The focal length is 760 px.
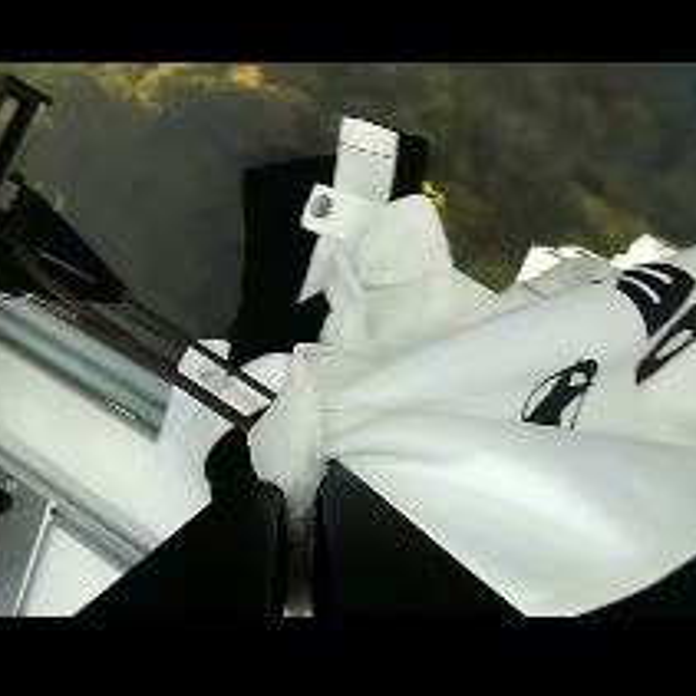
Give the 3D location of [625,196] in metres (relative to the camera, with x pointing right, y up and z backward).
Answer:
(0.146, 0.080, -0.418)

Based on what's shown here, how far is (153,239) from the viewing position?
0.535 meters

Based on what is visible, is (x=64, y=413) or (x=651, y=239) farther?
(x=64, y=413)

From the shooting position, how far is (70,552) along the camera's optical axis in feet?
1.940

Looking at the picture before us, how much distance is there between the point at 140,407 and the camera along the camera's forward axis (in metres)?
0.563

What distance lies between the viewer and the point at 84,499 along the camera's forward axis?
0.586 meters

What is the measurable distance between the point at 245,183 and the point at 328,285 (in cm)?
9.4

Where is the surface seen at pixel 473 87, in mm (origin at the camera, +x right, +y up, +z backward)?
(71, 148, -445)

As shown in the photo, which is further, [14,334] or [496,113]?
[14,334]

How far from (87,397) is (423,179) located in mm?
315

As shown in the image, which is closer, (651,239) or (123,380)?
(651,239)

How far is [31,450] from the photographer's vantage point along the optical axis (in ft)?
1.986

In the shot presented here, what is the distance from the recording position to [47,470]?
0.599m

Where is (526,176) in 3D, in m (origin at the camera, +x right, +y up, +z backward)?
(0.099, 0.096, -0.437)

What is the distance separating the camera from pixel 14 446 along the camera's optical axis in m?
0.611

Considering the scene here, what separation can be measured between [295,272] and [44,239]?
17.1 centimetres

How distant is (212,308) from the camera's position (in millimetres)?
521

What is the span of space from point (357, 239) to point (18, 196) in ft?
0.648

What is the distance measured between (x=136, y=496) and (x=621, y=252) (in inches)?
14.94

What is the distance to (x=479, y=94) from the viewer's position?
0.443 meters

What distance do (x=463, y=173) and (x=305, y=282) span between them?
115 millimetres
